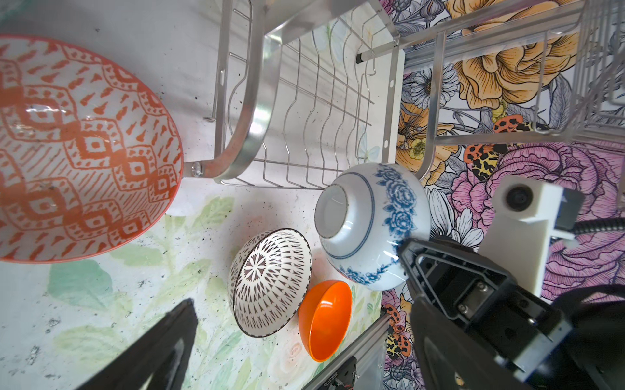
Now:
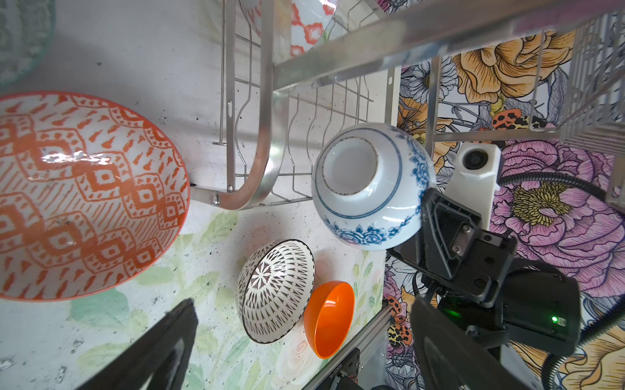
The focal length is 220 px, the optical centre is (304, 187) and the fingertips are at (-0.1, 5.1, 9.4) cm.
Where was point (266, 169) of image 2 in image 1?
[250, 130]
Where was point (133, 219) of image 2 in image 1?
[122, 192]
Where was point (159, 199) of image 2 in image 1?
[151, 172]
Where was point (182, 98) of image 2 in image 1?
[181, 75]
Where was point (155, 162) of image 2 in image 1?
[149, 133]
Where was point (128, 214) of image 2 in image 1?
[117, 186]
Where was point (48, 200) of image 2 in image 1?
[32, 161]
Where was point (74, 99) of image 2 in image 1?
[65, 50]
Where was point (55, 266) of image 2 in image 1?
[33, 230]
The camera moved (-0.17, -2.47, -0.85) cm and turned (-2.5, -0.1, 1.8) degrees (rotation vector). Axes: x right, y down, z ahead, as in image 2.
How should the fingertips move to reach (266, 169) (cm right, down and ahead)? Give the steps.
In image 1: (250, 130)
Lens distortion: small
Without the rotation = (250, 130) rotated by (2.5, 0.1, -1.8) degrees = (248, 121)
Parallax in y = 121 - 169 = -48 px
Pixels from centre = 121 - 187 = -66 px
Depth = (focal length * move down - pixels from centre * move ahead) / parallax = (220 * (-2.47) - (-66) * (-0.85)) / (-48) = (-543.4 - 56.1) / (-48) = -599.5 / (-48) = 12.5 cm
Right of the camera = (x - centre x) * depth / focal length = (266 - 304) * 12.5 / 220 = -2.2 cm
Down from the camera = (y - centre y) * depth / focal length = (169 - 187) * 12.5 / 220 = -1.0 cm
Offset = (right, down, depth) - fingertips = (-2.2, -1.0, 12.5) - (-0.1, 5.1, 9.4) = (-2.1, -6.1, 3.1) cm
Between the fingers? no
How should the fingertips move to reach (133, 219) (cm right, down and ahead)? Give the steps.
In image 1: (122, 192)
Lens distortion: small
Without the rotation = (122, 192) rotated by (2.5, 0.1, -1.8) degrees = (123, 188)
Parallax in y = 188 - 219 = -31 px
Pixels from centre = 188 - 187 = 1 px
Depth = (focal length * move down - pixels from centre * move ahead) / parallax = (220 * (-2.47) - 1 * (-0.85)) / (-31) = (-543.4 - (-0.85)) / (-31) = -542.55 / (-31) = 17.5 cm
Right of the camera = (x - centre x) * depth / focal length = (133 - 304) * 17.5 / 220 = -13.6 cm
Down from the camera = (y - centre y) * depth / focal length = (219 - 187) * 17.5 / 220 = 2.5 cm
Offset = (right, down, depth) - fingertips = (-13.6, 2.5, 17.5) - (-0.1, 5.1, 9.4) = (-13.5, -2.6, 8.1) cm
Between the fingers? no
